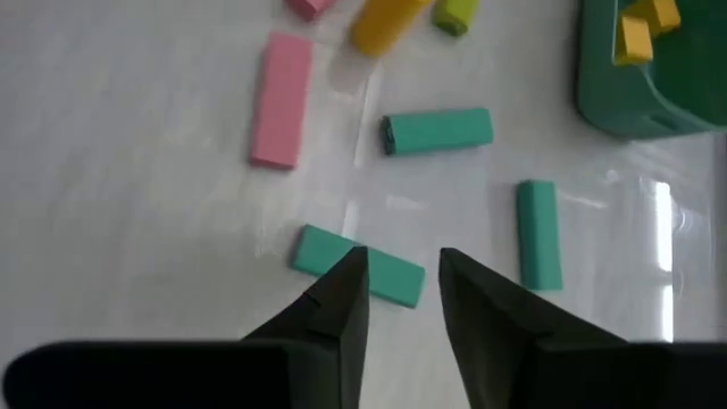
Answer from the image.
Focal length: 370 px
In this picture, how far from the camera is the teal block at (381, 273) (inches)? About 8.0 inches from the camera.
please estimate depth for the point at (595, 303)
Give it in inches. 11.1 inches or so.
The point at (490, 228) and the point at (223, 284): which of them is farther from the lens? Farther: the point at (490, 228)
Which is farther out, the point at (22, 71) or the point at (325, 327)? The point at (22, 71).
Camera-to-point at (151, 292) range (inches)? 6.9 inches, roughly.
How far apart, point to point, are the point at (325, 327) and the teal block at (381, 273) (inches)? Best guess: 5.6 inches.
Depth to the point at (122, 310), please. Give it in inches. 6.7 inches.
